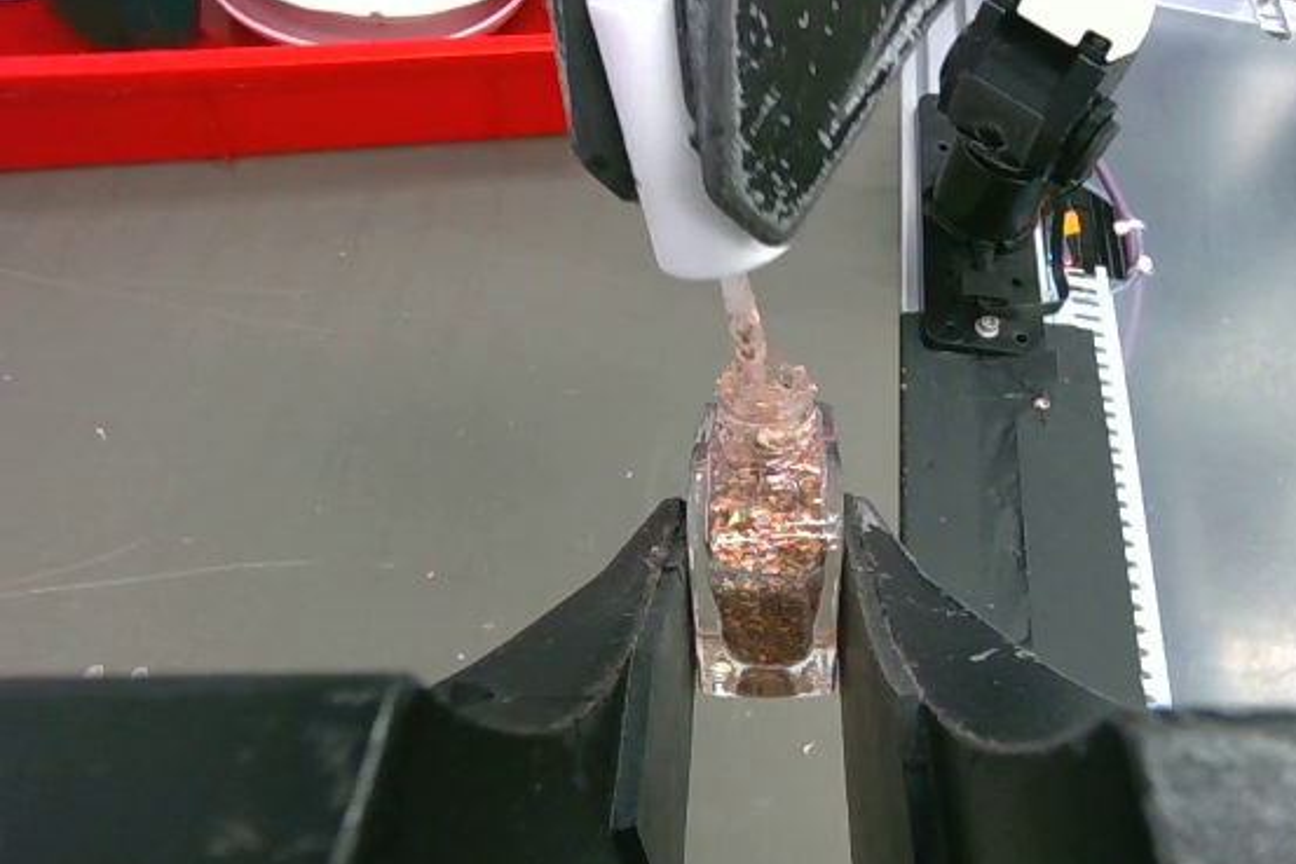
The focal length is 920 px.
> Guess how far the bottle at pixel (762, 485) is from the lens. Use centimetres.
11.8 centimetres
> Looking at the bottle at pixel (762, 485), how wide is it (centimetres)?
2.0 centimetres
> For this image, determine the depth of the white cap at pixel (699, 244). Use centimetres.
9.8 centimetres
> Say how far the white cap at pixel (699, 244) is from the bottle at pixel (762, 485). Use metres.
0.035 metres
